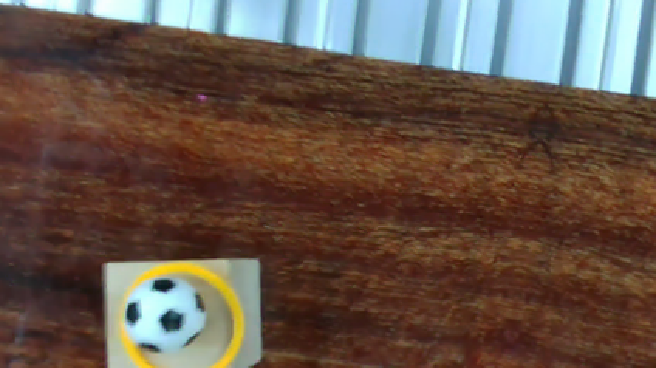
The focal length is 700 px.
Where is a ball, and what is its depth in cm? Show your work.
Pixel: (166, 311)
Endpoints: (164, 277), (164, 351)
Size in the image = 351 - 277 = 74 px
Actual size ≈ 3.3 cm
Depth = focal length · actual size / size in the image = 700 · 3.3 / 74 = 31.2 cm
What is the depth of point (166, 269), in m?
0.336
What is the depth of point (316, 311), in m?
0.399
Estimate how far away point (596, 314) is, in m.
0.394
